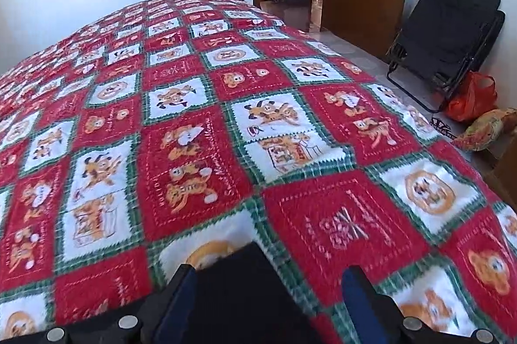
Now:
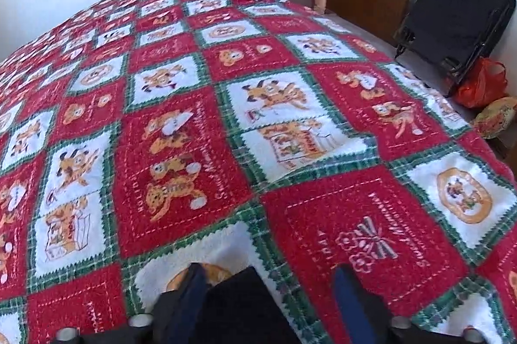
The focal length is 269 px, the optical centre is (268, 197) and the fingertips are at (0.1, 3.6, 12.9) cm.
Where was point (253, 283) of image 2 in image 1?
[254, 255]
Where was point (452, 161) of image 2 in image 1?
[421, 165]
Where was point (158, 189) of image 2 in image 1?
[177, 188]
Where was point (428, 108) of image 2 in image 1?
[403, 122]
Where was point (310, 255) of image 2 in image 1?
[299, 235]
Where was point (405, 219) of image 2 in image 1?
[375, 210]
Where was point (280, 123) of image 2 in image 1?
[276, 136]
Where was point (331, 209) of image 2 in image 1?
[315, 202]
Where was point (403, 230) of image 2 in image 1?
[374, 218]
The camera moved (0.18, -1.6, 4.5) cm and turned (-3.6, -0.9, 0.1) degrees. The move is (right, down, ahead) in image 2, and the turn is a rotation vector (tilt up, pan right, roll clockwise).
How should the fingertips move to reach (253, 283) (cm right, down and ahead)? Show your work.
In image 1: (254, 255)
Lens distortion: small
Corrected for the turn = (254, 255) rotated by (3.6, 0.9, -0.1) degrees = (258, 238)
Shift in y = 238 - 283 = -45 px
Pixels from centre = 238 - 197 = 41 px
Depth = (focal length · move down - pixels from centre · move ahead) / shift = (269 · (-1.6) - 41 · 4.5) / (-45) = (-430.4 - 184.5) / (-45) = -614.9 / (-45) = 13.7 cm
Right of the camera ≈ -0.8 cm
Down from the camera ≈ 4.5 cm
Offset = (right, down, depth) - fingertips = (-0.8, 4.5, 13.7) - (0.1, 3.6, 12.9) = (-0.9, 0.9, 0.8) cm
Between the fingers? yes
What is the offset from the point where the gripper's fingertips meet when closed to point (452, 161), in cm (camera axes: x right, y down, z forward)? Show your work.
In image 1: (421, 165)
Lens distortion: too large to triangulate
Depth ≈ 18.3 cm
Right of the camera ≈ 15.2 cm
Down from the camera ≈ -3.0 cm
Offset = (right, down, depth) - fingertips = (15.2, -3.0, 18.3) - (0.1, 3.6, 12.9) = (15.1, -6.6, 5.4) cm
Between the fingers? no
